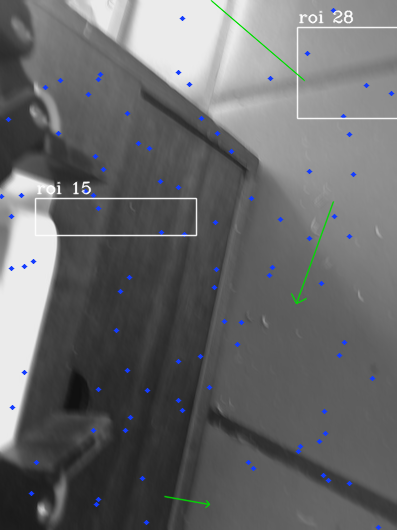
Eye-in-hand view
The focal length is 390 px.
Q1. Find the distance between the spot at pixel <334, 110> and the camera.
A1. 249 millimetres.

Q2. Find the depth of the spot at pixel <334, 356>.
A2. 214 millimetres.

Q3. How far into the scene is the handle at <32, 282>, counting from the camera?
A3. 165 millimetres.

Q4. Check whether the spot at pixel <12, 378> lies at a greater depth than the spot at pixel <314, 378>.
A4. No.

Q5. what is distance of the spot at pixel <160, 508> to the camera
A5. 240 millimetres.

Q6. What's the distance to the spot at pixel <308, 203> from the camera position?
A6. 247 millimetres.

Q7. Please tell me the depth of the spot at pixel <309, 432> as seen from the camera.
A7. 214 millimetres.

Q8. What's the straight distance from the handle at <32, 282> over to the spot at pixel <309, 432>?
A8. 165 millimetres.

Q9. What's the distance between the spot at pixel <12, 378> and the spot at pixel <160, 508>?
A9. 140 millimetres.

